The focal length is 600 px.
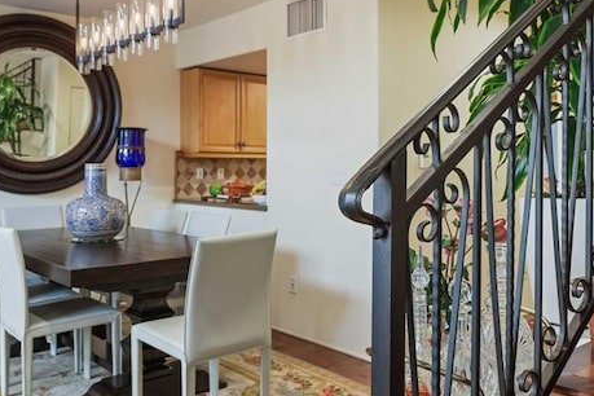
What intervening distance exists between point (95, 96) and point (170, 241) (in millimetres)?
2136

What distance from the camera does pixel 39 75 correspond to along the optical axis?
195 inches

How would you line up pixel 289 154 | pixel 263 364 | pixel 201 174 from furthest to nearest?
pixel 201 174
pixel 289 154
pixel 263 364

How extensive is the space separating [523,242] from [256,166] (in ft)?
16.9

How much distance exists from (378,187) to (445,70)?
3.35 m

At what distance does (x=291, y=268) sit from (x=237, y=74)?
88.7 inches

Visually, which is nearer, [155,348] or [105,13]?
[155,348]

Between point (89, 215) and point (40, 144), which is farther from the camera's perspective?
point (40, 144)

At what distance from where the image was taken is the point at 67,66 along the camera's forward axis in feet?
16.7

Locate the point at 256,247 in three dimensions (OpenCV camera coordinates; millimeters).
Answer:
(-179, 222, 2683)

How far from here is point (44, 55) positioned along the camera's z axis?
498 centimetres

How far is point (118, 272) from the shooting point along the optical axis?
281 centimetres

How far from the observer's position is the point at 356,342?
3.94 m

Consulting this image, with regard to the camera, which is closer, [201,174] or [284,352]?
[284,352]

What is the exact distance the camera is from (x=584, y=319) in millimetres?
1458

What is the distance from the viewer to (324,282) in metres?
4.15

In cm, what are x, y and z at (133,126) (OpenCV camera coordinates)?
(-149, -66, 544)

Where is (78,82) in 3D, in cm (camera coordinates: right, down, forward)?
(-188, -100, 512)

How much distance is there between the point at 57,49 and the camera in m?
5.01

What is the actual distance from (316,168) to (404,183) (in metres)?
3.13

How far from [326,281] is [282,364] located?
25.5 inches

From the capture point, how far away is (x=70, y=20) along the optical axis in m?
5.16

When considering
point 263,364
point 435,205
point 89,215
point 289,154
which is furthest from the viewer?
point 289,154
